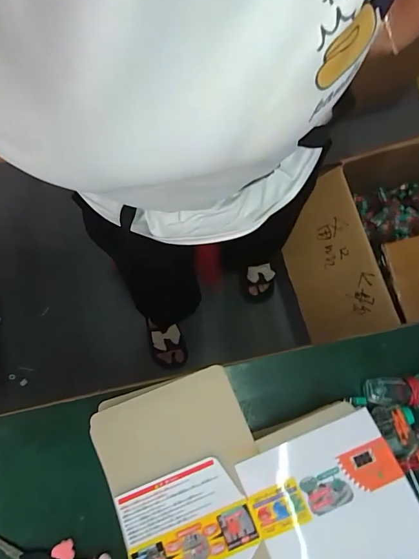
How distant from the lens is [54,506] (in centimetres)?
44.0

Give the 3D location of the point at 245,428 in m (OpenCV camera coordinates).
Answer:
(0.042, 0.176, 0.428)

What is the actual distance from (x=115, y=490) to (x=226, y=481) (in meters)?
0.127

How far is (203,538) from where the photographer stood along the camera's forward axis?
0.382m

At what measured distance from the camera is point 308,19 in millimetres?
164

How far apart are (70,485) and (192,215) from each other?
1.176 ft

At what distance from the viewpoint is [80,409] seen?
0.469 meters

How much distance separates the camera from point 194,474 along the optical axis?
0.410m

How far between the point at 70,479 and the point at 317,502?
11.63 inches

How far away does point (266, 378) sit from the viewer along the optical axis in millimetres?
538

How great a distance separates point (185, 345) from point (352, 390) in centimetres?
77.7

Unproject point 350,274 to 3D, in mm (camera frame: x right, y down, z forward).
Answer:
(368, -9, 1005)

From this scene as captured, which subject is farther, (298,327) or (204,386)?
(298,327)

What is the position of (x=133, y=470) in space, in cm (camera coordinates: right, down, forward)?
(-8.7, 22.0, 41.6)

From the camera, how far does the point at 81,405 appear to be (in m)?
0.471

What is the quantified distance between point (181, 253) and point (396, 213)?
0.703 metres

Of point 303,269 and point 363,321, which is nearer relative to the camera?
point 363,321

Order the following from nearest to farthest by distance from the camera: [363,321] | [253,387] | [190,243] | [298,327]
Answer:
[190,243], [253,387], [363,321], [298,327]

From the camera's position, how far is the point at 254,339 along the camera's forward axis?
124.0 cm

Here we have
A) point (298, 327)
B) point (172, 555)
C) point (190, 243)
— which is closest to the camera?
point (172, 555)

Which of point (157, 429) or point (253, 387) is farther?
point (253, 387)

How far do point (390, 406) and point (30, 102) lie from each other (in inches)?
19.31

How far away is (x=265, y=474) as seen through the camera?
1.416ft
